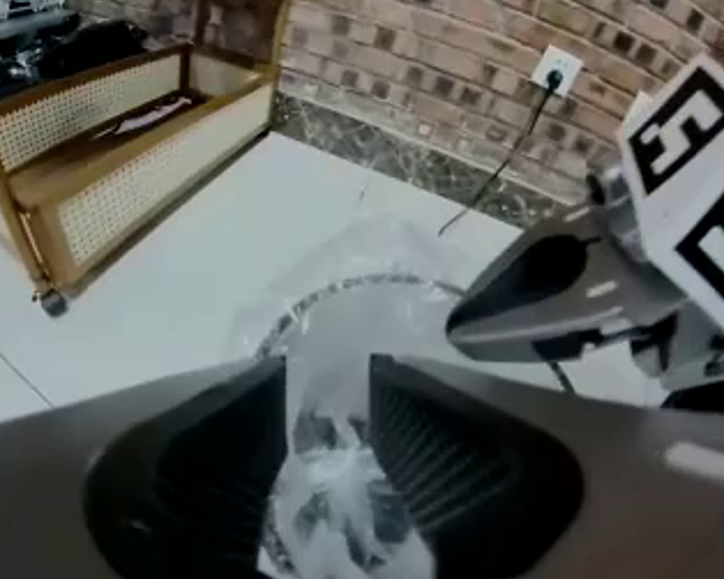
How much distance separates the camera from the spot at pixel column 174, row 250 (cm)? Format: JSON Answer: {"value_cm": 52.3}
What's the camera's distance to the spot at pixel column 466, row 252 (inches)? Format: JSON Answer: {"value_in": 29.5}
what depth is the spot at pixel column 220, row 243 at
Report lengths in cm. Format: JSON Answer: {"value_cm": 56.3}
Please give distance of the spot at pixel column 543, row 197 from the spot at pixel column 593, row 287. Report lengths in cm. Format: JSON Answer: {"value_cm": 75.4}
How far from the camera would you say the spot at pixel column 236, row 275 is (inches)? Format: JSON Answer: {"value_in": 21.2}
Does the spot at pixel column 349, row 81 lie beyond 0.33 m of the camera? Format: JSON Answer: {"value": true}
